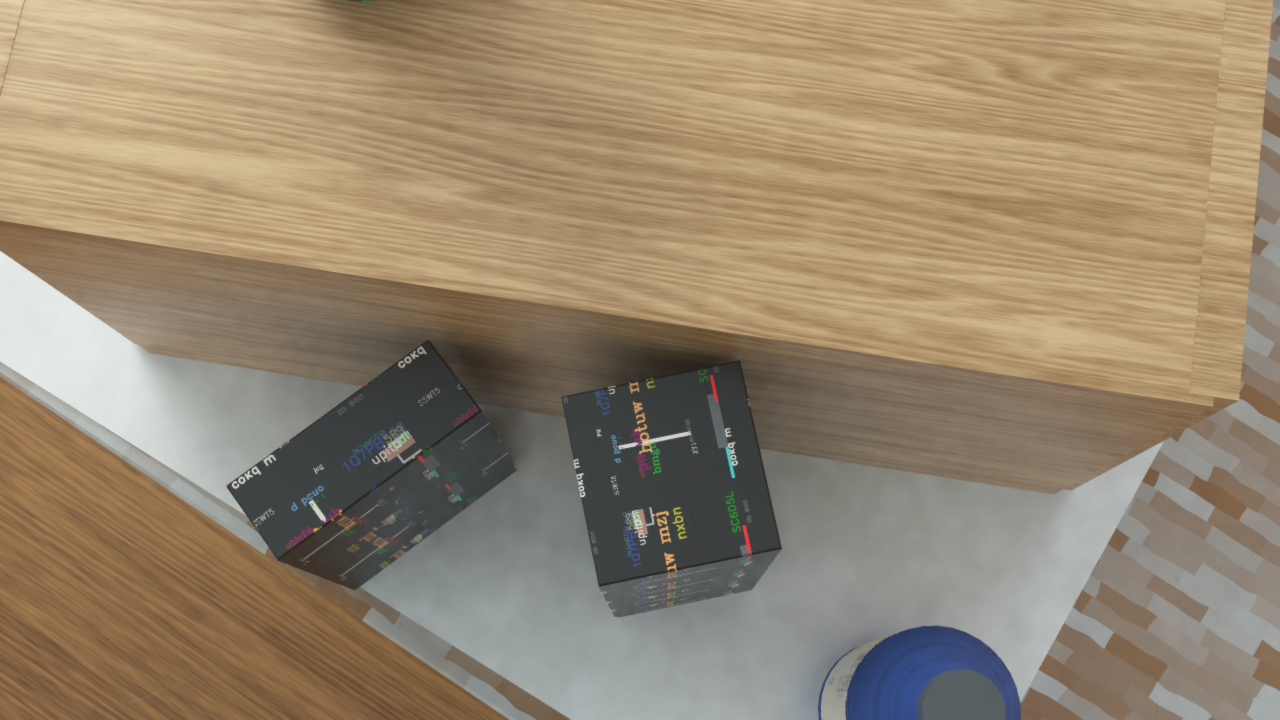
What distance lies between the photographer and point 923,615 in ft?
2.61

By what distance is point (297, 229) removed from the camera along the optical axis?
0.59 meters

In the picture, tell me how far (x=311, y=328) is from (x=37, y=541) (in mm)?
970

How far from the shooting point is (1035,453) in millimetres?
711

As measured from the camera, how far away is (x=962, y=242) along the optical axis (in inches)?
23.14

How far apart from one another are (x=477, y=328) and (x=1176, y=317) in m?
0.26

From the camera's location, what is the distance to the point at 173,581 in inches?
60.51

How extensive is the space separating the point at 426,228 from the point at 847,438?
249 millimetres

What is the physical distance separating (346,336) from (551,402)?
0.12 meters

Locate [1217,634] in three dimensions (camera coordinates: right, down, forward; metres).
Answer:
(0.283, 0.134, 0.795)

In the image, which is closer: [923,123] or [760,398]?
[923,123]

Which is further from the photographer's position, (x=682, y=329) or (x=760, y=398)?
(x=760, y=398)

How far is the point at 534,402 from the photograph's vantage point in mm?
790

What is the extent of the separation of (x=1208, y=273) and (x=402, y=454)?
31.4 centimetres

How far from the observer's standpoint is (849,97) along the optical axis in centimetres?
60.0

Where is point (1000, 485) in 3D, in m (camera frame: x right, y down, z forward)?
(0.179, 0.062, 0.807)

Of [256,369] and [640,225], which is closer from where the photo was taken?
[640,225]

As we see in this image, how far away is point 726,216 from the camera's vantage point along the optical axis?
0.59 m

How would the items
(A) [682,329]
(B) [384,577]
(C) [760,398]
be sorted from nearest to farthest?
(A) [682,329] → (C) [760,398] → (B) [384,577]

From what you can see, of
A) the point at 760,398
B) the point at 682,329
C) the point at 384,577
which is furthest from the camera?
the point at 384,577

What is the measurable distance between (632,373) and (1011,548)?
239mm

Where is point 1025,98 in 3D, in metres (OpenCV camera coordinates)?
(0.142, -0.096, 0.599)

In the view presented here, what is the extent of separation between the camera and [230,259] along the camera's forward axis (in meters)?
0.60
